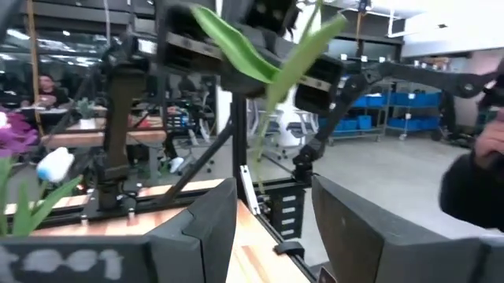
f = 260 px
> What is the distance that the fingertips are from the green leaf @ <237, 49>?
approximately 9 cm
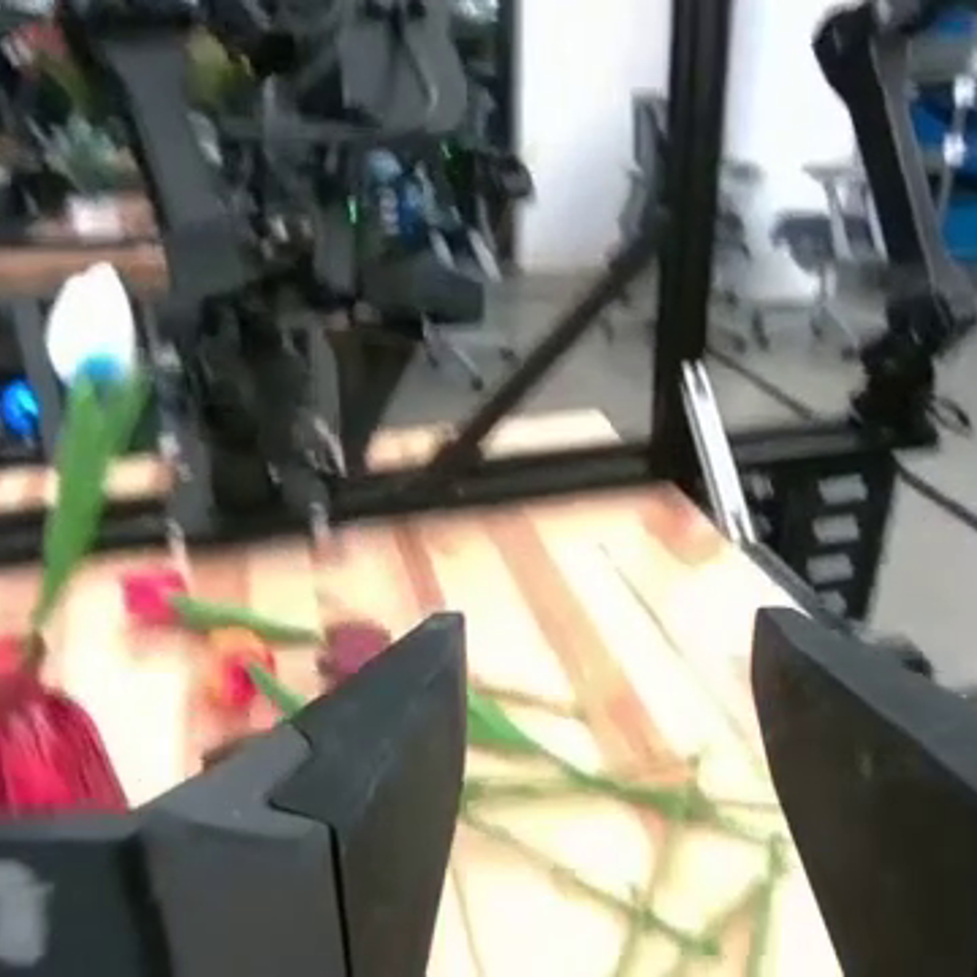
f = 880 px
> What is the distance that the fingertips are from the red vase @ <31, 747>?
approximately 36 cm
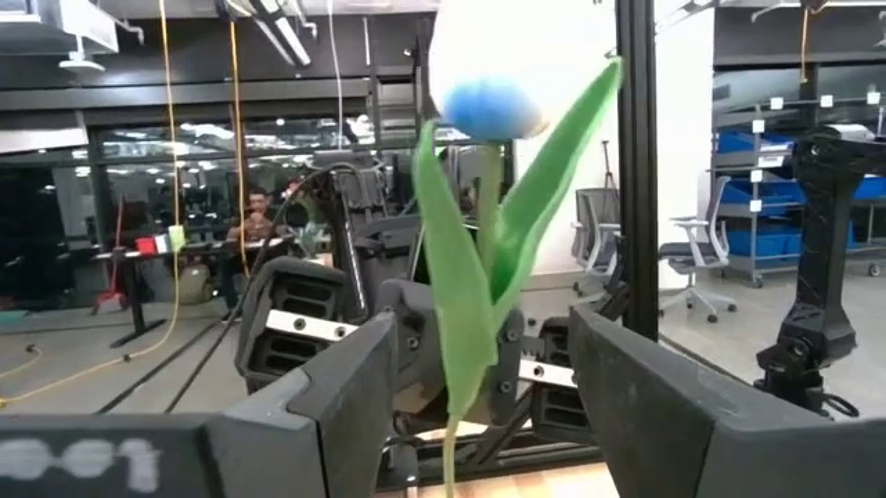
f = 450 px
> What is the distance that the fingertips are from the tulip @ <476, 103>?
approximately 5 cm
